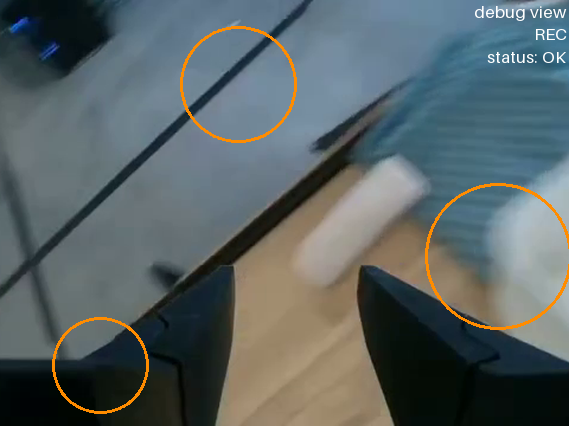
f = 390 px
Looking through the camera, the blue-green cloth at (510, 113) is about 0.42 metres away.
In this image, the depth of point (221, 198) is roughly 1.72 metres.
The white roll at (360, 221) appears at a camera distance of 0.45 metres.
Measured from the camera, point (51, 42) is 2.45 metres away.
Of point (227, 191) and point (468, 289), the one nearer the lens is point (468, 289).
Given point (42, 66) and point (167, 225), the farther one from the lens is point (42, 66).
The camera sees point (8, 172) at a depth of 2.42 metres.
